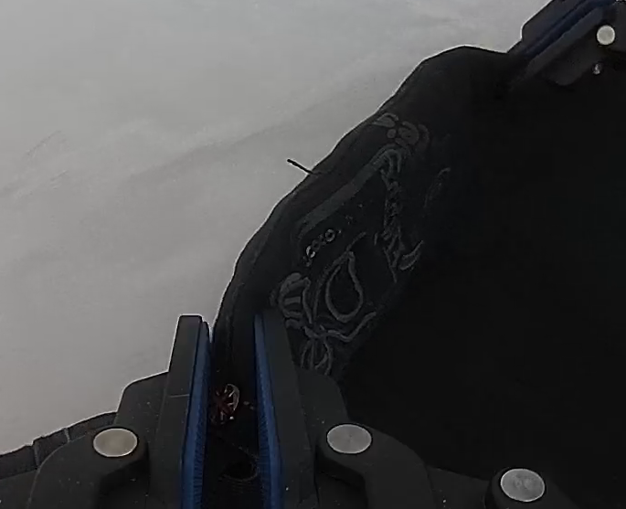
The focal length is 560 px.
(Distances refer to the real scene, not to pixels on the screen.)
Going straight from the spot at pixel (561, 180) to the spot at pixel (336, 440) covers 174 mm.
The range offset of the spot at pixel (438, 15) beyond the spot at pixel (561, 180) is 99 mm.
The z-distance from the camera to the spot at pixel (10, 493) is 66 mm.
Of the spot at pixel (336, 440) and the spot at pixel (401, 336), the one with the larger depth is the spot at pixel (401, 336).
